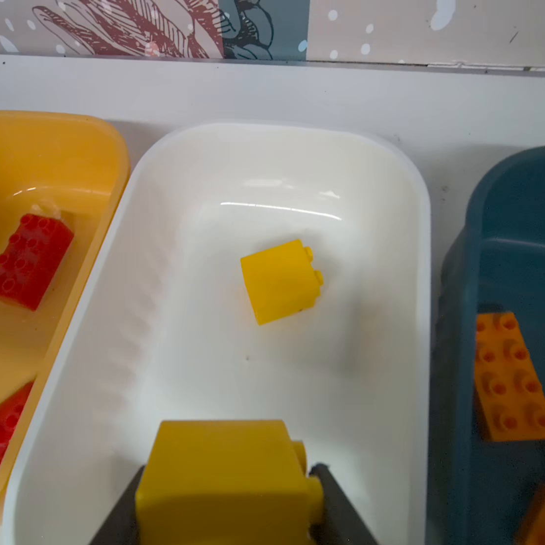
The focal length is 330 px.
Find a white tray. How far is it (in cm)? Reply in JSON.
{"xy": [273, 154], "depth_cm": 21.2}
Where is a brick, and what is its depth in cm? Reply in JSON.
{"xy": [223, 507], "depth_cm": 7.3}
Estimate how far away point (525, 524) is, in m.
0.16
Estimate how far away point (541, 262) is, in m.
0.21
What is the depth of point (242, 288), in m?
0.23
